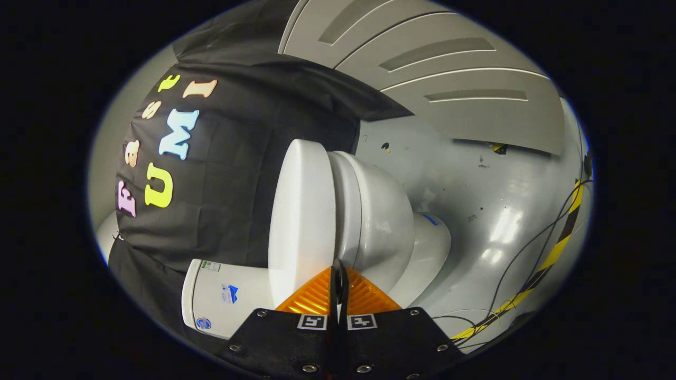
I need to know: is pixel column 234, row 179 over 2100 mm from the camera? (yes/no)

No.

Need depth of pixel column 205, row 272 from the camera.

365 mm.

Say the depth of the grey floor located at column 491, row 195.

358 mm.

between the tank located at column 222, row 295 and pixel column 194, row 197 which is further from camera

Pixel column 194, row 197.

